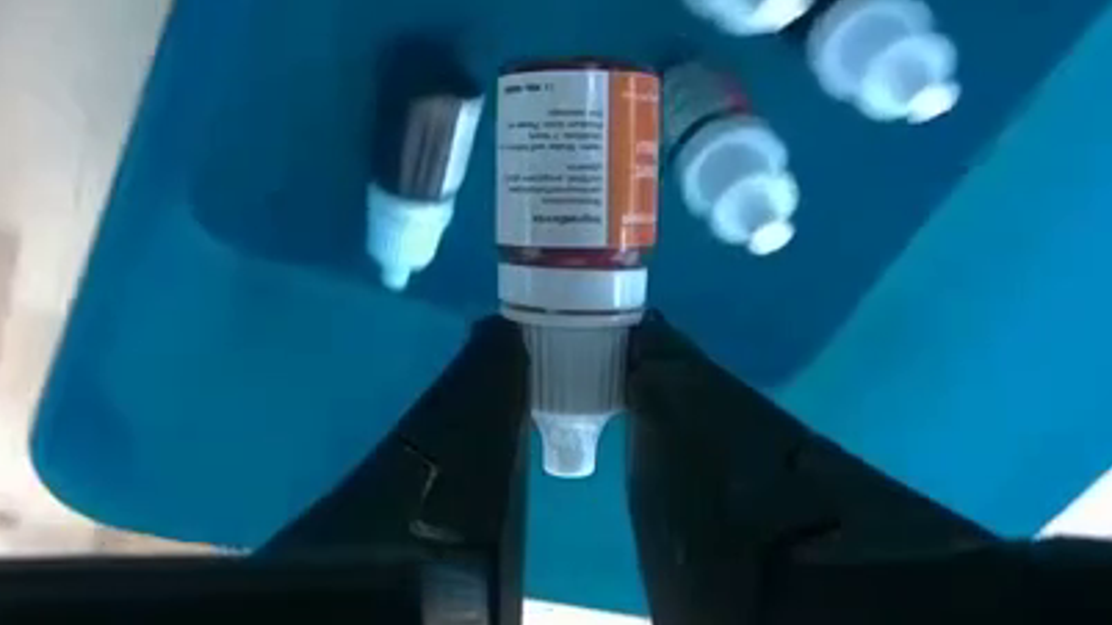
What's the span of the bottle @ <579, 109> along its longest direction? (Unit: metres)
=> About 0.046 m.
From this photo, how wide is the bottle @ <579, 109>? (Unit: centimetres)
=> About 1.6 cm.
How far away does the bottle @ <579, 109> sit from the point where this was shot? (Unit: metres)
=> About 0.097 m.
